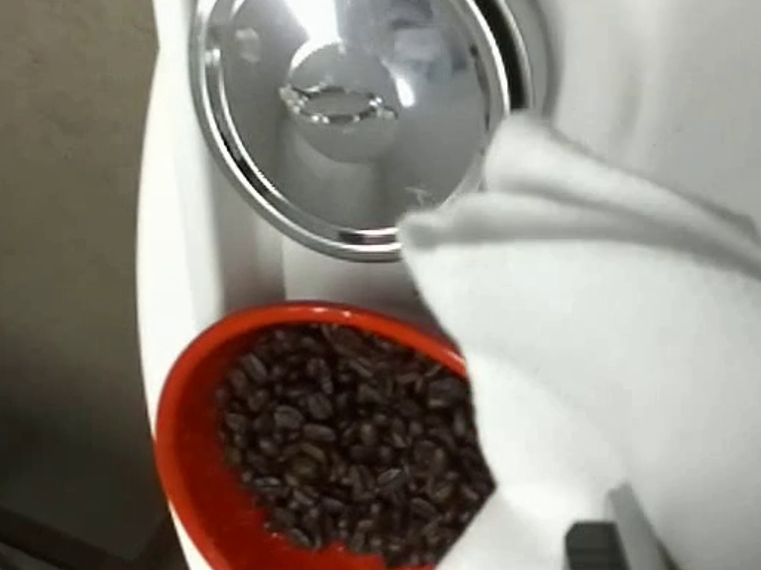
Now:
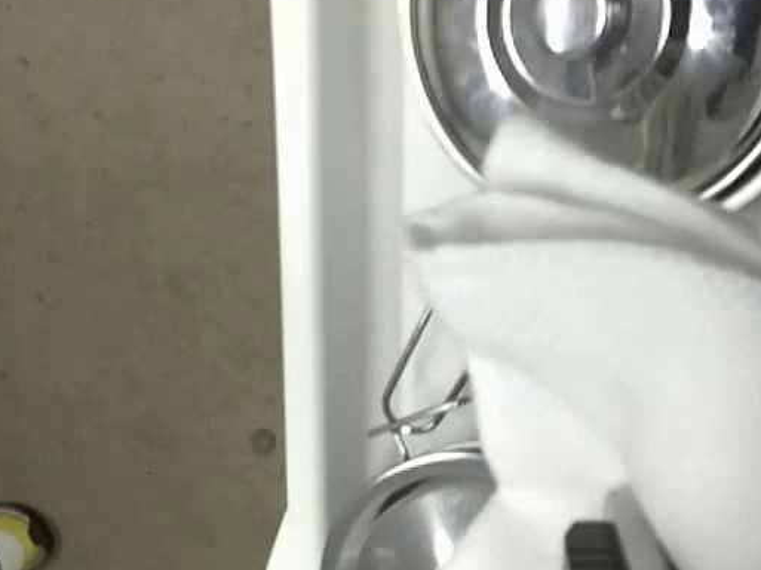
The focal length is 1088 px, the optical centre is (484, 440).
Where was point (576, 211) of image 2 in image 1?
moved
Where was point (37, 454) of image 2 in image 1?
out of view
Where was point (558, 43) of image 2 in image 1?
out of view
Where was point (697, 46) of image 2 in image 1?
out of view
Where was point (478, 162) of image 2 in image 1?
out of view
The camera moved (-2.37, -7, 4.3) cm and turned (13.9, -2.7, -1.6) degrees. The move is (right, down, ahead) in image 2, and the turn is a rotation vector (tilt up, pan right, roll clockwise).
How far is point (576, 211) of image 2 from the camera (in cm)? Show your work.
Same point in image 1: it moved, so can't triangulate
Depth ≈ 16.2 cm
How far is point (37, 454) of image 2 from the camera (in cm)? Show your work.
Same point in image 1: out of view, so can't triangulate
Depth ≈ 150.8 cm
